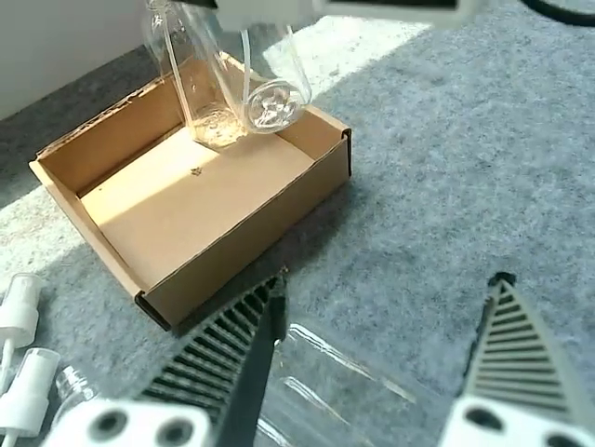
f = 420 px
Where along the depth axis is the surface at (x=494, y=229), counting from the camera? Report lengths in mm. ~242 mm
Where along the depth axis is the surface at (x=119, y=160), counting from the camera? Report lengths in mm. ~322 mm
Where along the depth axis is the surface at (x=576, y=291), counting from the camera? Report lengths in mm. ~214 mm
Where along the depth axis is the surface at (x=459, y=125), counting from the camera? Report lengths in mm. ~293 mm
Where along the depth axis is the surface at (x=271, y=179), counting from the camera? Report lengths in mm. ~291 mm
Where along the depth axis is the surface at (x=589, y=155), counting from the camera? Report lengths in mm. ~261 mm
